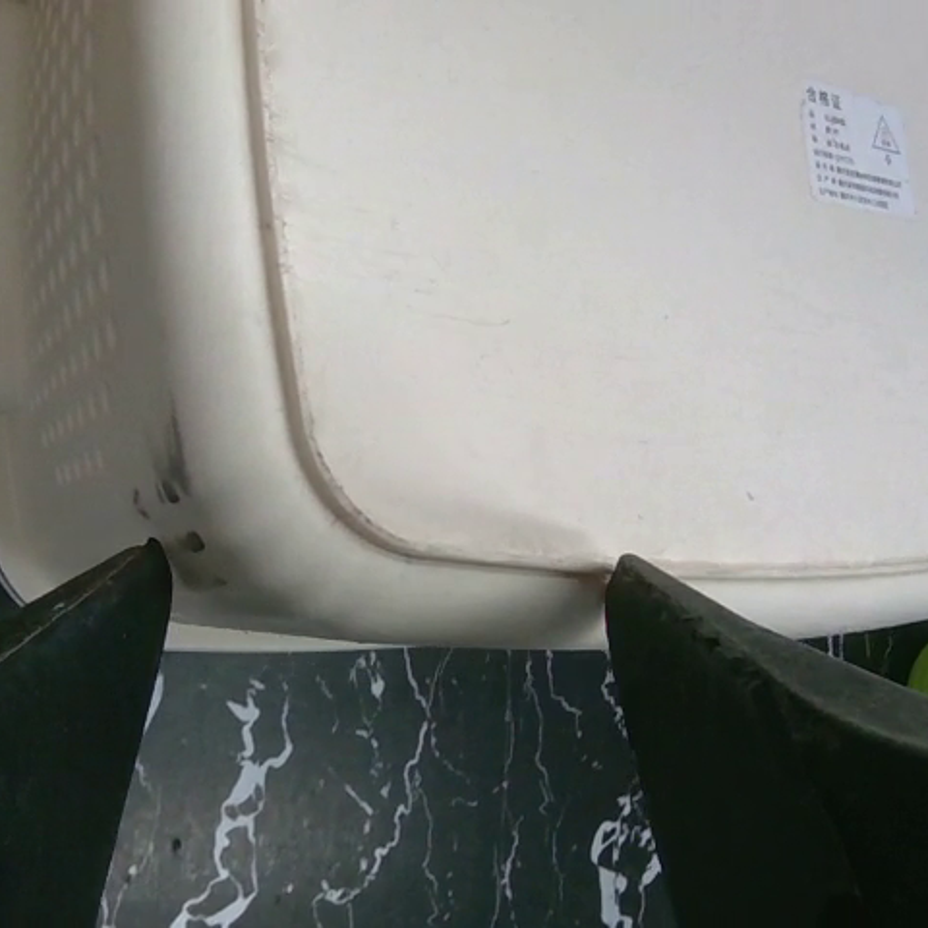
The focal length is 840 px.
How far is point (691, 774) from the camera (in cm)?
10.5
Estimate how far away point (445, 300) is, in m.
0.144
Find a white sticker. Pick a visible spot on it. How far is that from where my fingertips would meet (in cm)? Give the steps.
Where the fingertips would meet: at (381, 578), depth ≈ 14.9 cm
White sticker: at (849, 124), depth ≈ 21.1 cm
Ahead = object depth − fingertip depth = 21.1 − 14.9 = 6.2 cm
Right of the fingertips ≈ 11.9 cm
Down from the fingertips ≈ -10.7 cm
Straight-line distance = √(ahead² + right² + down²) = √(6.2² + 11.9² + (-10.7)²) = 17.2 cm
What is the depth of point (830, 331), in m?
0.197
